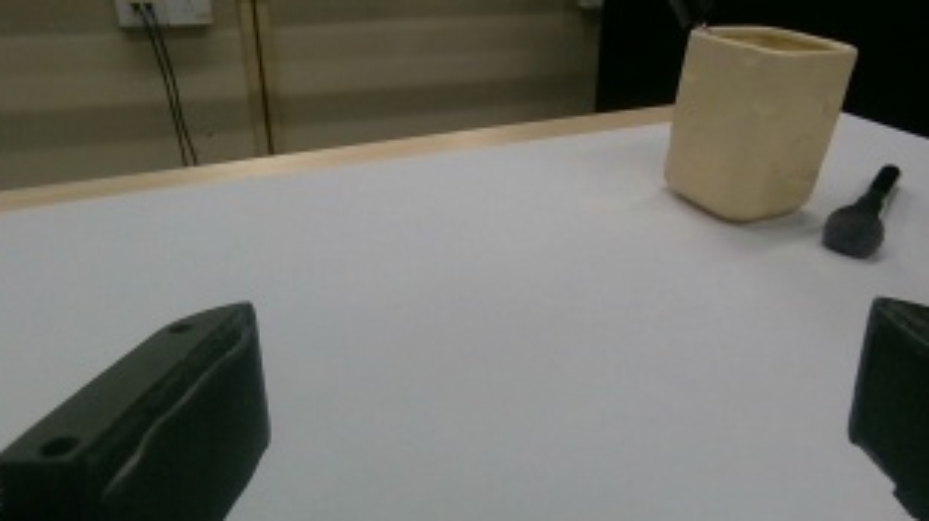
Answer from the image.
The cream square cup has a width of 10.0 centimeters.
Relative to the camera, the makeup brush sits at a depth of 38.8 centimeters.
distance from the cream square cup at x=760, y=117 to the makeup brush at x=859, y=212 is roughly 8.4 centimeters
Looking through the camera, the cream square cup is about 37.9 centimeters away.
